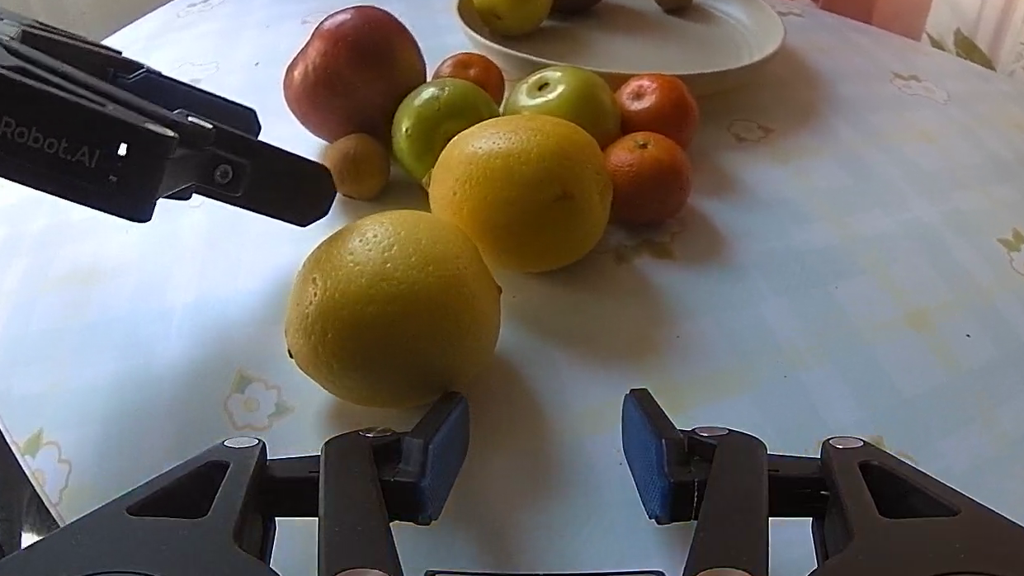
> The yellow-green round fruit located at (391, 321): how wide?
0.059 metres
> What's the distance from my viewpoint to the cream plate?
0.363 metres
> Quick one: depth of the yellow-green round fruit located at (391, 321)?
0.153 metres
> How far is the orange fruit located at (648, 168) away from the small brownish-yellow fruit located at (359, 161)?
0.113 metres
